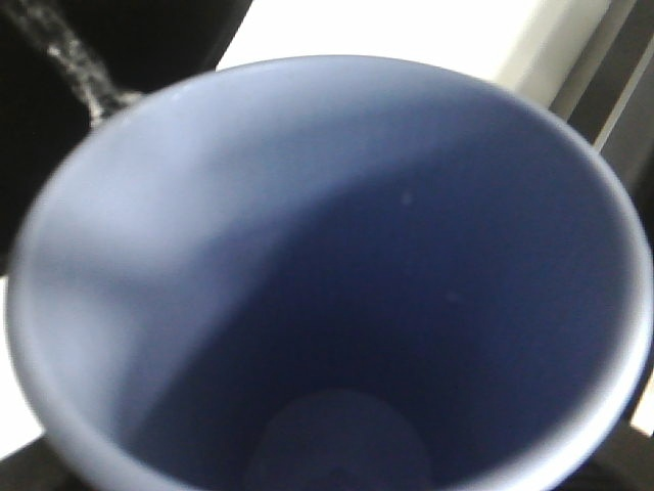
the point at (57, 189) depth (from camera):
7.3 centimeters.
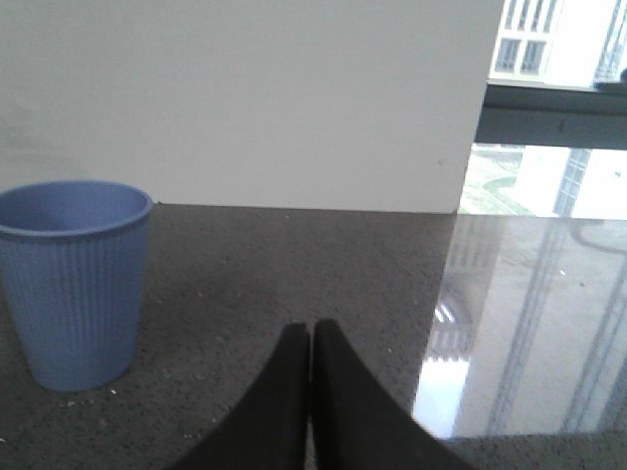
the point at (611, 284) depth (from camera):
50.2 centimeters.
